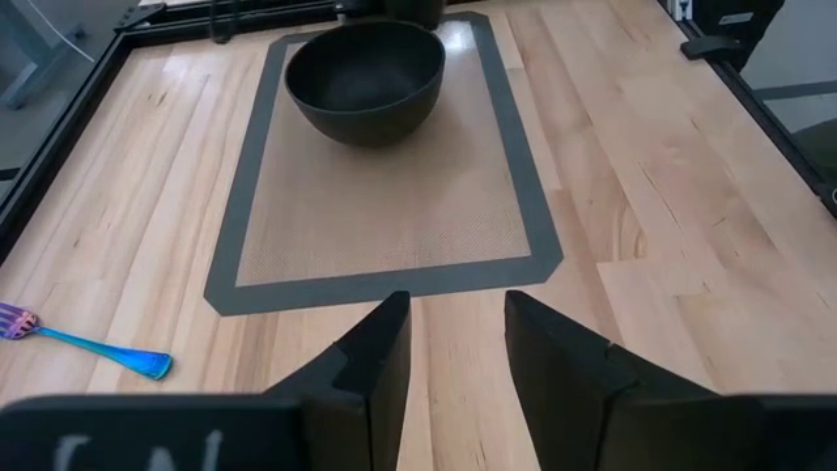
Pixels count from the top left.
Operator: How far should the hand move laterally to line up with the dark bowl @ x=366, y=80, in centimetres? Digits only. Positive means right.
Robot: -7
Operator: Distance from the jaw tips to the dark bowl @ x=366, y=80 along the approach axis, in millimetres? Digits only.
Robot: 388
